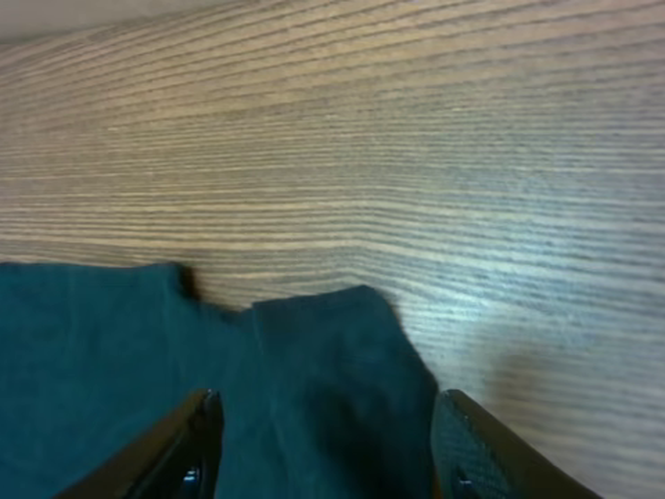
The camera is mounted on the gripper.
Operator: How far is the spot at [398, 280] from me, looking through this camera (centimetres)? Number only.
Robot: 20.5
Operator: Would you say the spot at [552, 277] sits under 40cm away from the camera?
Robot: yes
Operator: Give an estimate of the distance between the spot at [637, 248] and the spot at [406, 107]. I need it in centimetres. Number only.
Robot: 11.8
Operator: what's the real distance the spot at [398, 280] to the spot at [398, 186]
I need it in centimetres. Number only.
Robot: 4.5
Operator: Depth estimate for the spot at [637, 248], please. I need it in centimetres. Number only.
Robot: 17.5
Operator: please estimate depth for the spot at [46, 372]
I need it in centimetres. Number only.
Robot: 26.8
